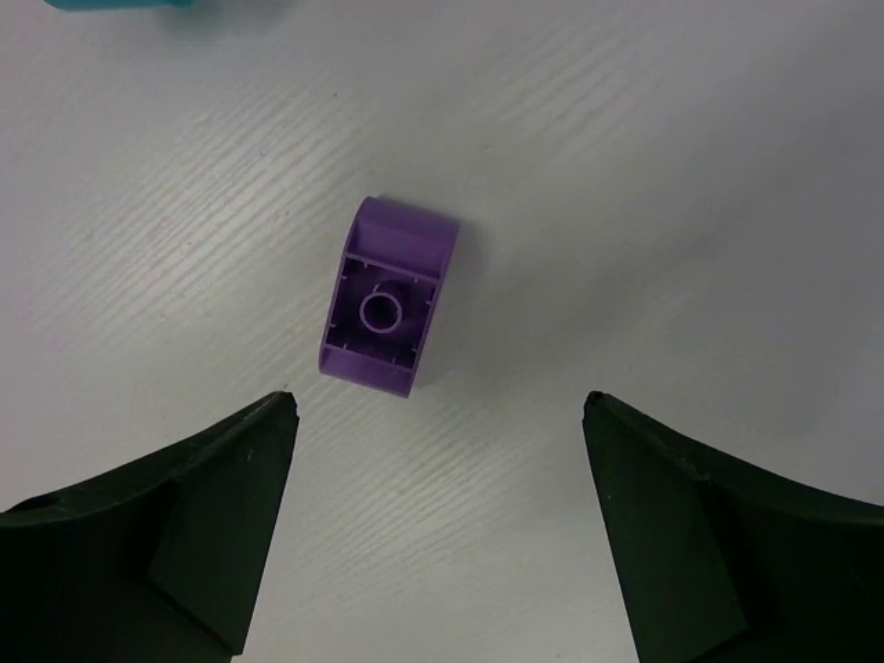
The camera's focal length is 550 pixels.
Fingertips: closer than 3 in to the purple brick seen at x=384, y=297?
yes
